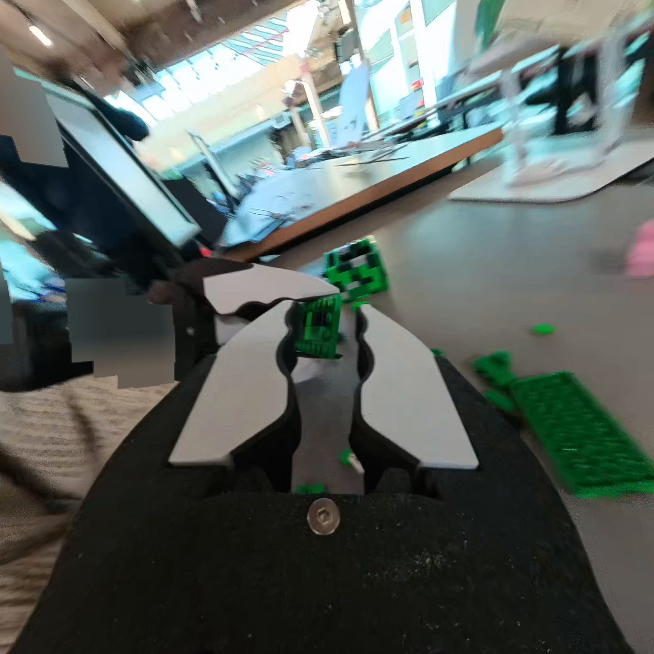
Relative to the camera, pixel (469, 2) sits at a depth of 408mm.
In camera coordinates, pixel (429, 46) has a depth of 4926mm.
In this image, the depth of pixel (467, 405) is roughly 76mm.
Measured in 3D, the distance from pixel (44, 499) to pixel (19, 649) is 398mm.
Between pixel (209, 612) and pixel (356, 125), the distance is 1163mm.
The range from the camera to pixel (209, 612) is 39mm.
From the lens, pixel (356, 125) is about 937mm away.
